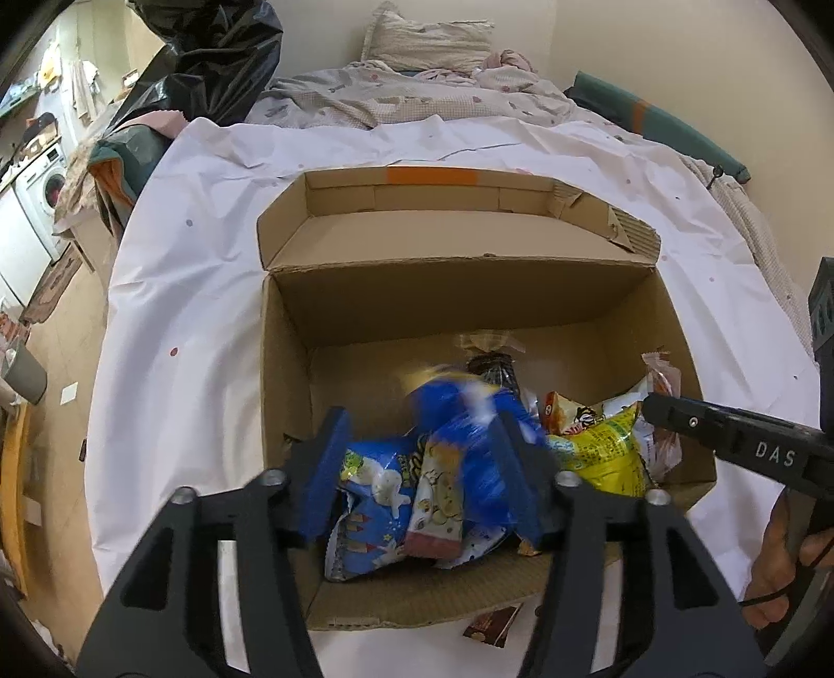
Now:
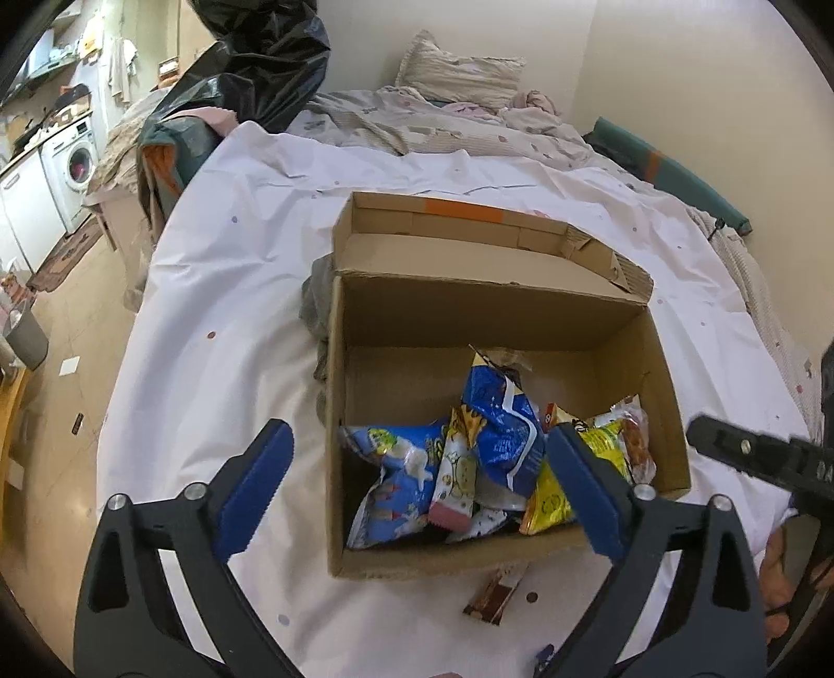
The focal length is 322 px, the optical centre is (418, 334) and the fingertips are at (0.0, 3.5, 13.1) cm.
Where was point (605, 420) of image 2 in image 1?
[616, 406]
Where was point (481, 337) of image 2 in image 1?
[461, 320]
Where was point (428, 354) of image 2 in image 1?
[403, 347]
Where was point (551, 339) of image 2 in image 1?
[546, 314]
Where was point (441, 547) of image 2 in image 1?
[430, 576]
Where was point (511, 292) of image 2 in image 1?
[486, 265]
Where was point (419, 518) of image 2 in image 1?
[398, 548]
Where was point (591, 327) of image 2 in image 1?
[592, 296]
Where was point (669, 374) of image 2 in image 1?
[685, 340]
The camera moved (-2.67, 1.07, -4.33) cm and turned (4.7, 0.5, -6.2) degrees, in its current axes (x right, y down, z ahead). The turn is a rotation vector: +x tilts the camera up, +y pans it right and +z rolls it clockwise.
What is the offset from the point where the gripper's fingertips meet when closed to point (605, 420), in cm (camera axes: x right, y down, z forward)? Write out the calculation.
In image 1: (616, 406)
Lens distortion: significant, but it mostly cancels in the depth
With the camera's turn undone = (616, 406) rotated by (-4.7, -0.5, 6.2) degrees = (606, 455)
Disparity in y = 455 - 420 = 35 px
Pixels from centre = 455 - 334 = 121 px
Depth = (focal length × move down - pixels from centre × move ahead) / disparity = (322 × 1.07 - 121 × (-4.33)) / 35 = (344.54 - (-523.93)) / 35 = 868.47 / 35 = 24.8 cm
Right of the camera ≈ 16.9 cm
Down from the camera ≈ 7.7 cm
From the fingertips = (right, down, depth) - fingertips = (16.9, 7.7, 24.8) - (0.0, 3.5, 13.1) = (16.9, 4.2, 11.7) cm
Between the fingers? no
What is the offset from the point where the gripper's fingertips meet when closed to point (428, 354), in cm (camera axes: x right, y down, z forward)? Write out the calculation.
In image 1: (403, 347)
Lens distortion: small
With the camera's turn undone = (403, 347) rotated by (-4.7, -0.5, 6.2) degrees = (397, 372)
Disparity in x = 397 - 428 = -31 px
Pixels from centre = 397 - 418 = -21 px
Depth = (focal length × move right - pixels from centre × move ahead) / disparity = (322 × (-2.67) - (-21) × (-4.33)) / (-31) = (-859.74 - 90.93) / (-31) = -950.67 / (-31) = 30.7 cm
Right of the camera = (x - centre x) × depth / focal length = (428 - 418) × 30.7 / 322 = 1.0 cm
Down from the camera = (y - centre y) × depth / focal length = (354 - 334) × 30.7 / 322 = 1.9 cm
From the fingertips = (right, down, depth) - fingertips = (1.0, 1.9, 30.7) - (0.0, 3.5, 13.1) = (1.0, -1.6, 17.6) cm
Between the fingers? no
